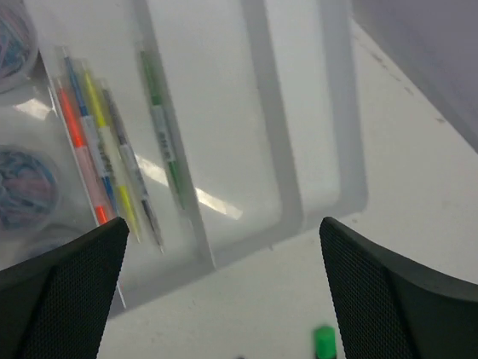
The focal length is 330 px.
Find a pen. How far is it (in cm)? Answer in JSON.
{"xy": [127, 153], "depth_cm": 27.5}
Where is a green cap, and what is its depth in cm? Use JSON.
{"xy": [324, 335], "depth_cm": 40.0}
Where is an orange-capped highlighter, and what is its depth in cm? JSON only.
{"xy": [97, 195], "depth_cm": 26.5}
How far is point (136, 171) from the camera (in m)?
0.28
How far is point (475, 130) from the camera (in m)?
0.54
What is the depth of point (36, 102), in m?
0.24
